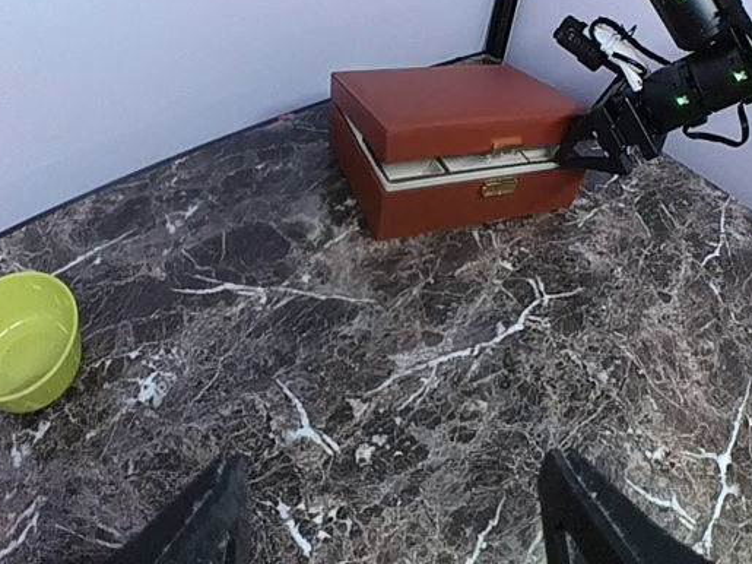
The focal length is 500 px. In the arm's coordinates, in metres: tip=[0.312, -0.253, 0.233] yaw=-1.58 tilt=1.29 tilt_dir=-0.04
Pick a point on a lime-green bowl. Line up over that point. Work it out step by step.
Lime-green bowl: at (12, 344)
Where the gripper would land: below the picture
Offset right in the picture: about -0.275 m
Offset up in the picture: about 0.135 m
Picture right, in the arm's axes = (cos(yaw), sin(yaw)) = (cos(-1.58), sin(-1.58)) = (-0.009, -1.000)
Picture up, in the arm's axes = (-sin(yaw), cos(yaw)) = (1.000, -0.009)
Move = offset right * picture right + offset up * picture up = -0.275 * (-0.009, -1.000) + 0.135 * (1.000, -0.009) = (0.137, 0.274) m
Target = tip + move = (0.312, -0.253) + (0.137, 0.274) = (0.449, 0.021) m
Length of the move = sqrt(0.137^2 + 0.274^2) = 0.306 m
Lined up before moving (within 0.02 m)? 0.306 >= 0.02, so no
